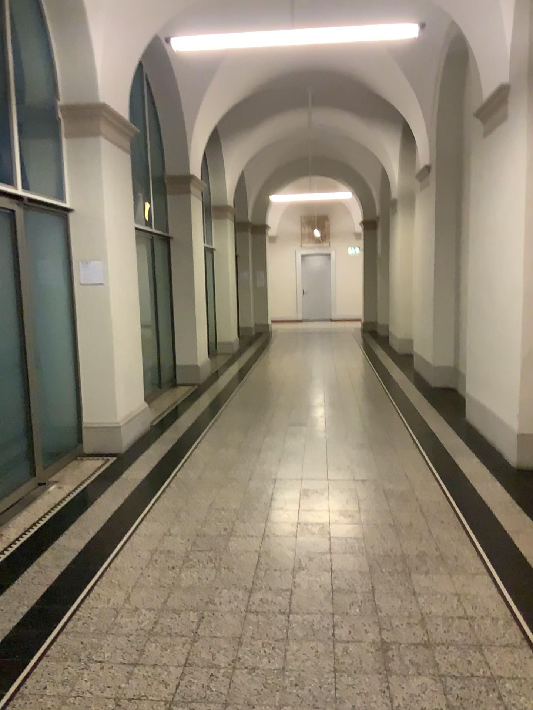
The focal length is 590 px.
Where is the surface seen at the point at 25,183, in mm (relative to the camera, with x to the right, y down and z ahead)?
(-1807, -1235, 4445)

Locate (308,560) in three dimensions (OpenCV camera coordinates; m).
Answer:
(0.23, 1.15, 3.20)

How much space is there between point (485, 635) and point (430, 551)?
2.43ft

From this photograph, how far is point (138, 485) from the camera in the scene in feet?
14.6

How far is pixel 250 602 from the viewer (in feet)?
9.22

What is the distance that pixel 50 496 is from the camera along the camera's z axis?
13.8ft

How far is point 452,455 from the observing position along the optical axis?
4859 mm

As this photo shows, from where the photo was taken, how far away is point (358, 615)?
2.67m

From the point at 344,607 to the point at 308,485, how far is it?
1620mm

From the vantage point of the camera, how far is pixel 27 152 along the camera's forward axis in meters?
4.50

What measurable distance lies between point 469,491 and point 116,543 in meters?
2.37

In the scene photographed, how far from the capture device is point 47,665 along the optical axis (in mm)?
2379

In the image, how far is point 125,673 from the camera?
2.34 metres

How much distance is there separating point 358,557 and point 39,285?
3.28 meters

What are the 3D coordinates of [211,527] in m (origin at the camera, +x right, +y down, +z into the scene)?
(-0.34, 1.11, 3.66)

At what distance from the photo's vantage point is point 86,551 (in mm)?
3365

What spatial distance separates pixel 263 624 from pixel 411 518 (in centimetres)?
141
